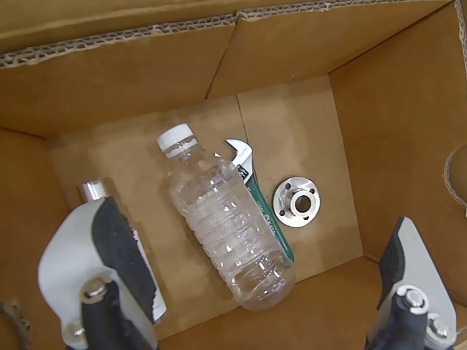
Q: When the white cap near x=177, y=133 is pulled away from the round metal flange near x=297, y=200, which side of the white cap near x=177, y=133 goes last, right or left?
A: right
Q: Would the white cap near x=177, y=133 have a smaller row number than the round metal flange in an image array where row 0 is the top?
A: yes
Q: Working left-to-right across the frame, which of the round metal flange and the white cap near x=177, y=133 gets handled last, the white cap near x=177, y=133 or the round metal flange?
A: the round metal flange
